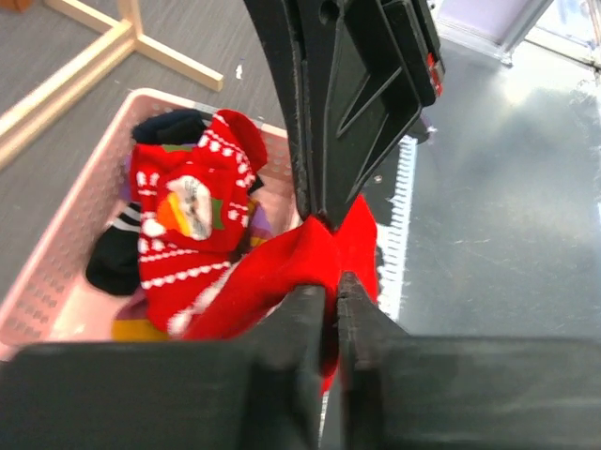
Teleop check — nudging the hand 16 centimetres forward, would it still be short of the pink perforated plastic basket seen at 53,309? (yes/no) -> No
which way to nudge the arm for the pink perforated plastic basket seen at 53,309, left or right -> Left
